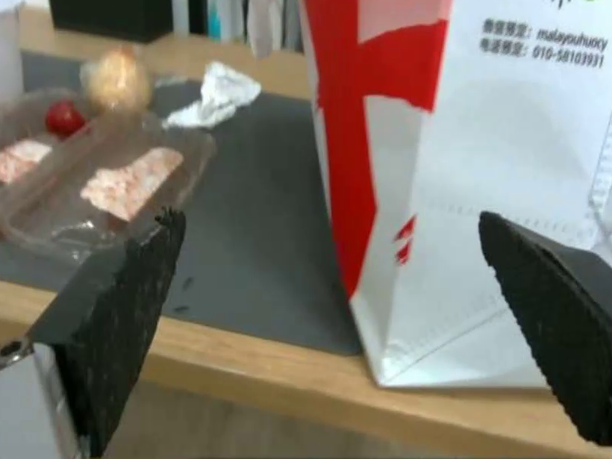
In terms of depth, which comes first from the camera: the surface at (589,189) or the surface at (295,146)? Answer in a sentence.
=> That would be the surface at (589,189).
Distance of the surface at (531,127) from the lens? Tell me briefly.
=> Approximately 18.6 centimeters.
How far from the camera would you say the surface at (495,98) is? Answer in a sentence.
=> The camera is 18.1 centimeters from the surface at (495,98).
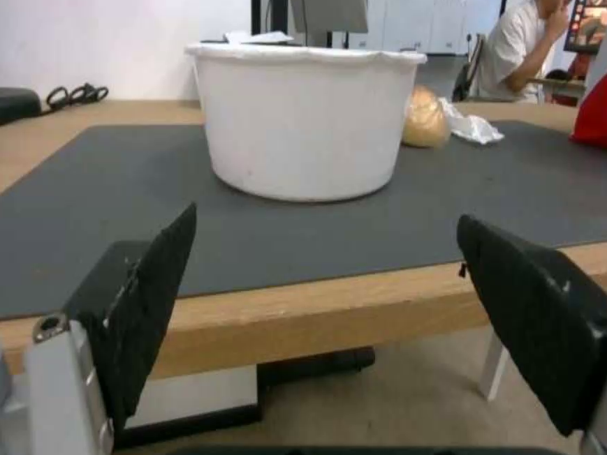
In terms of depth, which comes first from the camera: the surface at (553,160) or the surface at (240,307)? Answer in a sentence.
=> That would be the surface at (240,307).
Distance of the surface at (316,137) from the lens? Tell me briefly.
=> Approximately 27.6 centimeters.
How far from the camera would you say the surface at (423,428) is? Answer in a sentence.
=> The camera is 112.9 centimeters from the surface at (423,428).
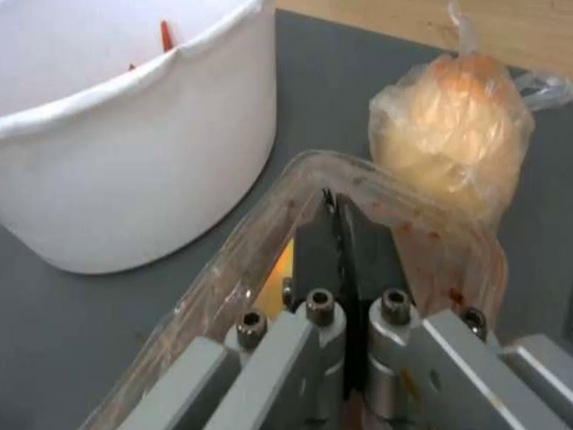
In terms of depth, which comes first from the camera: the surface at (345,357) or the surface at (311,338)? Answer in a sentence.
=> That would be the surface at (311,338).
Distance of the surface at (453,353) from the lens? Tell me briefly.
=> Approximately 6.7 centimeters.
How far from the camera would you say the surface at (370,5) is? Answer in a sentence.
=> The camera is 38.9 centimeters from the surface at (370,5).
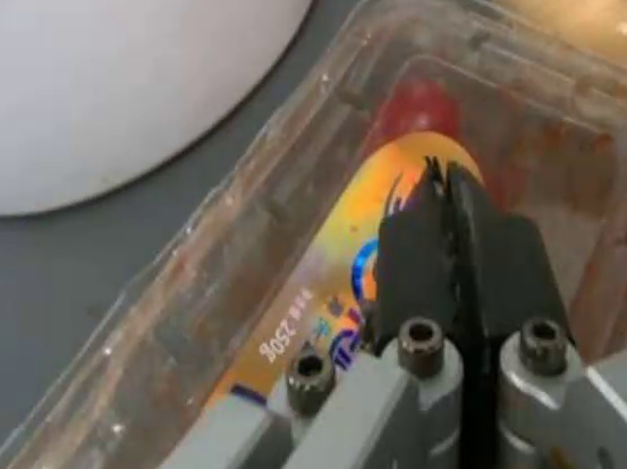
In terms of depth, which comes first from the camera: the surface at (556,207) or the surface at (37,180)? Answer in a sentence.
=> That would be the surface at (556,207).
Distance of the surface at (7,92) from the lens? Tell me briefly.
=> Approximately 17.0 centimeters.
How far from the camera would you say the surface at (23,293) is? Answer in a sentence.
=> The camera is 19.8 centimeters from the surface at (23,293).
